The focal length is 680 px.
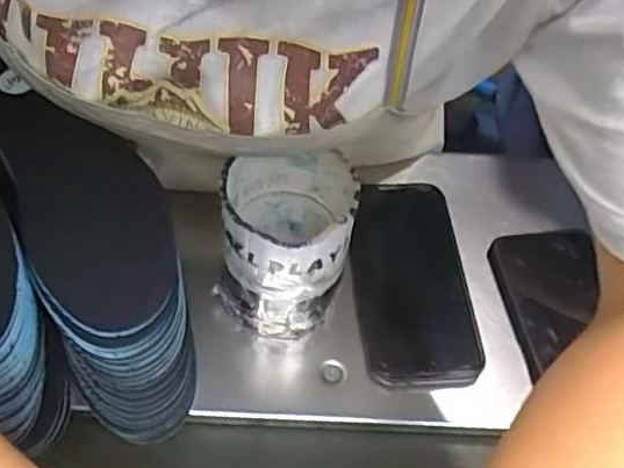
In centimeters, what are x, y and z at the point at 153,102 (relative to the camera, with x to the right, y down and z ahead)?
(-6.8, -5.7, 29.0)

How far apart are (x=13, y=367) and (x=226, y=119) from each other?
0.19 meters

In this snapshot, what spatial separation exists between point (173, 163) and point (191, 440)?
19.2 centimetres

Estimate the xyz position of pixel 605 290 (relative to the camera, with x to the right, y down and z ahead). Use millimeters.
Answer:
(114, 22, 267)

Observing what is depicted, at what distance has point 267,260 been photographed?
1.300 feet

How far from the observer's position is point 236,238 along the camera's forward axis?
39.4 centimetres

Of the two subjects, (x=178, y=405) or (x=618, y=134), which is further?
(x=178, y=405)

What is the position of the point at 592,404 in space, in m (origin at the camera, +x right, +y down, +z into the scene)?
(0.091, 0.056, 0.223)

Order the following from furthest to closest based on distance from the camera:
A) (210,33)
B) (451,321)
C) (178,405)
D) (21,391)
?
(451,321) → (178,405) → (21,391) → (210,33)

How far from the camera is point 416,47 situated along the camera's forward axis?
27.0cm

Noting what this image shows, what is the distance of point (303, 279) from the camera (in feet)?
1.35

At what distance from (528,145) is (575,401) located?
2.123 feet

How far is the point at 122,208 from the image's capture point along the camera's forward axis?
39.7cm

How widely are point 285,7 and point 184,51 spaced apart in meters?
0.04

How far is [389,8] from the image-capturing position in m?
0.26

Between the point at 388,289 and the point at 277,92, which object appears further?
the point at 388,289

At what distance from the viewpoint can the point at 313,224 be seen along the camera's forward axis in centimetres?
47.8

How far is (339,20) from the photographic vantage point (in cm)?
26.2

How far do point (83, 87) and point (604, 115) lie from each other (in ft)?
0.66

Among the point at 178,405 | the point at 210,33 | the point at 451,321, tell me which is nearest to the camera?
the point at 210,33

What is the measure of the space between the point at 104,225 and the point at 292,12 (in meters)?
0.19

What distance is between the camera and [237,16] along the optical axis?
26.5 centimetres

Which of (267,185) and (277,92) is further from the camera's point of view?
(267,185)
